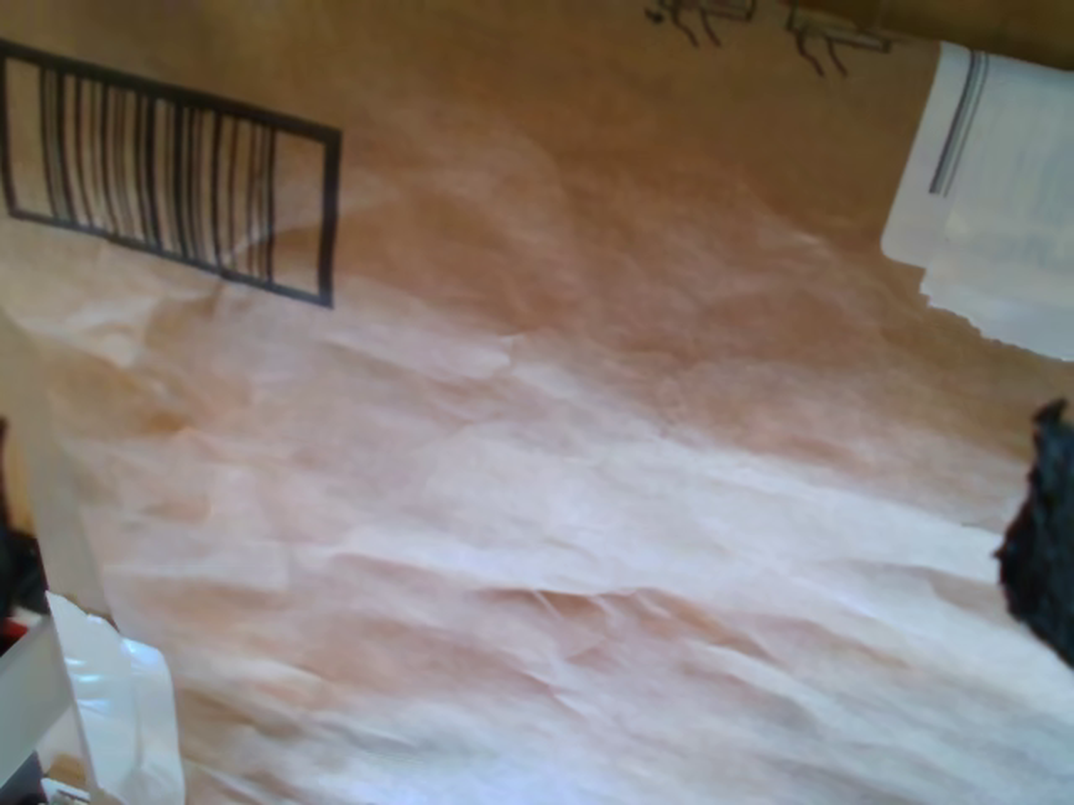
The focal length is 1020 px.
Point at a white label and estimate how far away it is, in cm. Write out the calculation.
Position in the image: (999, 202)
Edges: (977, 54), (977, 327)
Apparent size = 327 - 54 = 273 px
Physical size ≈ 4.6 cm
Depth = focal length * physical size / apparent size = 1020 * 4.6 / 273 = 17.2 cm
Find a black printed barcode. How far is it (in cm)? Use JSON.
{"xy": [170, 168], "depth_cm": 21.2}
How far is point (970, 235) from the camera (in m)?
0.17
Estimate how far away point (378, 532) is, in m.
0.28
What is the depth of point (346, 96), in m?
0.19
